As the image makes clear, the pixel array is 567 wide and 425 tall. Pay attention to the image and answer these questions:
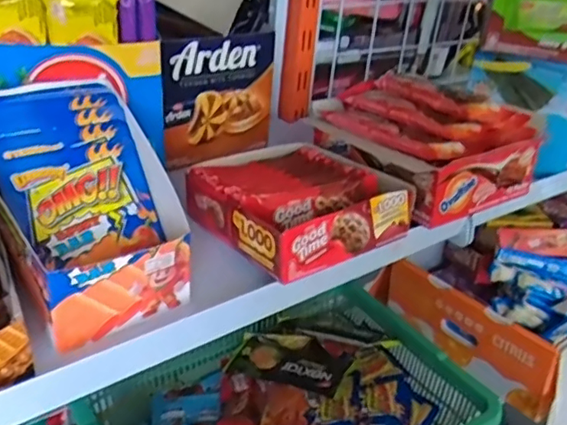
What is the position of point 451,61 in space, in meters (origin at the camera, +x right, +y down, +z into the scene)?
(0.279, -0.252, 0.967)

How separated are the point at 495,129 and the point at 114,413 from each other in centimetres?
59.5

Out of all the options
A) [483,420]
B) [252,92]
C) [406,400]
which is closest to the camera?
[252,92]

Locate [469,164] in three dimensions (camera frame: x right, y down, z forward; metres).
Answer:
(0.160, -0.041, 0.500)

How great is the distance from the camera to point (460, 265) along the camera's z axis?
0.98 m

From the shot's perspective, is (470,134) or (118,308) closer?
(118,308)

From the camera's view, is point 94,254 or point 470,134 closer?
point 94,254

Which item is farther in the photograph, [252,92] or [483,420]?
[483,420]

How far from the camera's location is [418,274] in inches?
36.60

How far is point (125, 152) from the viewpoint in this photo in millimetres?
438

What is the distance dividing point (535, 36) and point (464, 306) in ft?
1.38

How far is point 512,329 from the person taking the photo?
2.699ft

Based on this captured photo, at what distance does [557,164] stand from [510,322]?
28.6 cm

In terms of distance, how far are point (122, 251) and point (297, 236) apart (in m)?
0.12

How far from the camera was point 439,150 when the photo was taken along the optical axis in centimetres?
48.6

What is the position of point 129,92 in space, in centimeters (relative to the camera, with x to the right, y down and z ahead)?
(-12.0, -9.4, 46.4)

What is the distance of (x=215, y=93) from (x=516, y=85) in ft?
1.07

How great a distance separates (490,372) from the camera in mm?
875

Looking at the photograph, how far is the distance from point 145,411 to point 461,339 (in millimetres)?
479

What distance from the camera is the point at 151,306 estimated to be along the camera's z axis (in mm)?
400

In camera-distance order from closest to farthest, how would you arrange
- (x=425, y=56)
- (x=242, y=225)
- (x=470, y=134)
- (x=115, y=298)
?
(x=115, y=298), (x=242, y=225), (x=470, y=134), (x=425, y=56)

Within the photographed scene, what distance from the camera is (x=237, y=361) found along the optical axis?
0.82 meters

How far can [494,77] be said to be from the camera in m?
0.64
